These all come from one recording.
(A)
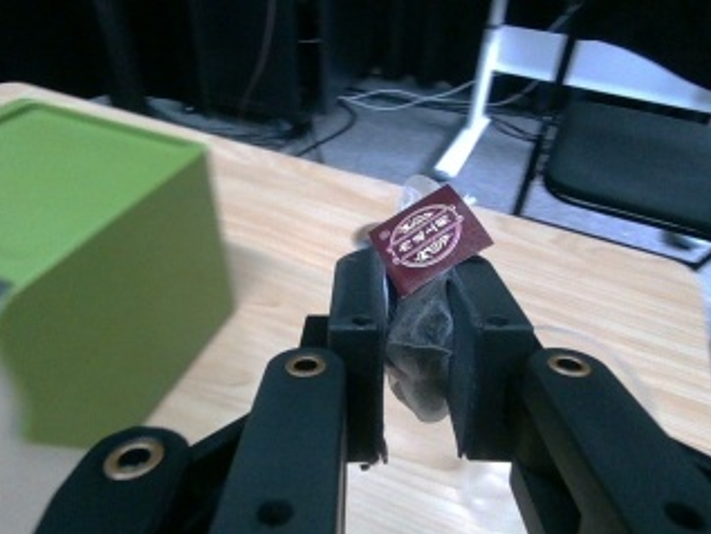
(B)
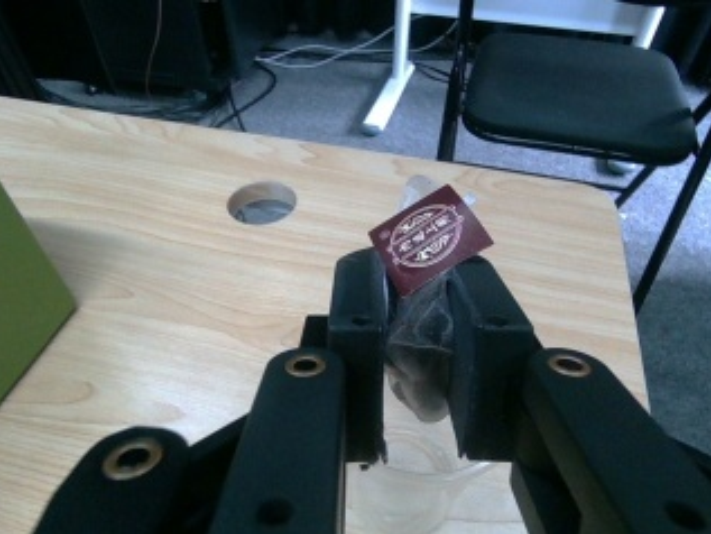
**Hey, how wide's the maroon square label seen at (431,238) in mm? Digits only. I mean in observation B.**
20

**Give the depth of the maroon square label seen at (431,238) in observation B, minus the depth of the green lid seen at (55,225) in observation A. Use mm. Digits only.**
-115

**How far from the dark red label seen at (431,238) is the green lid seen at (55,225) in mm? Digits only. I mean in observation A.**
188

